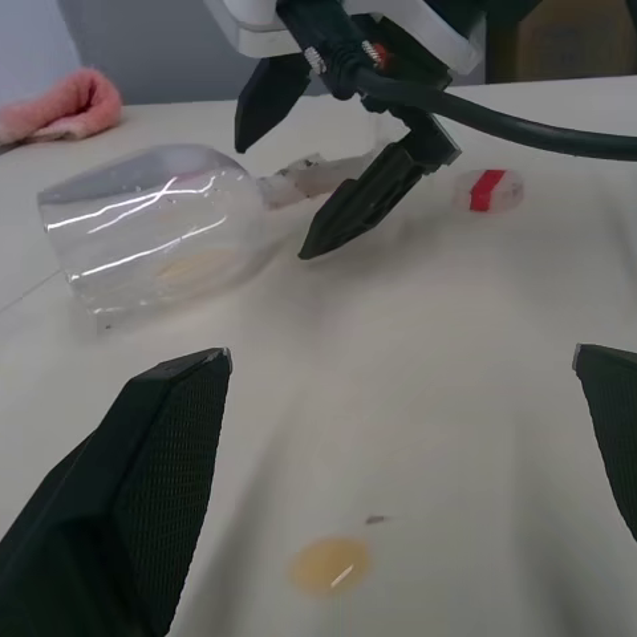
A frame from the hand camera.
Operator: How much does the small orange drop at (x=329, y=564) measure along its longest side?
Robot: 21 millimetres
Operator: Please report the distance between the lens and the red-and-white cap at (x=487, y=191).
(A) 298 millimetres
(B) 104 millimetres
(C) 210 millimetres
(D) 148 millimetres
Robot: (A)
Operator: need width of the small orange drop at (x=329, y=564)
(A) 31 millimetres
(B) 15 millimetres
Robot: (B)
